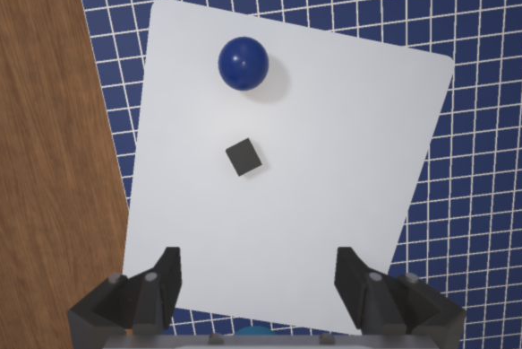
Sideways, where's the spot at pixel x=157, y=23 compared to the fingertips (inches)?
4.2 inches to the left
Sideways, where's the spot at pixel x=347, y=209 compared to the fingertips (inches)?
5.4 inches to the right
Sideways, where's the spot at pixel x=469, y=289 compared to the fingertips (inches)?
12.8 inches to the right
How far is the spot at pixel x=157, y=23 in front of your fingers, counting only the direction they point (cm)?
22.2 centimeters
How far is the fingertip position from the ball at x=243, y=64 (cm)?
20.1 centimeters
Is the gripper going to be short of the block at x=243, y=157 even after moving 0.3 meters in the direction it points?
no
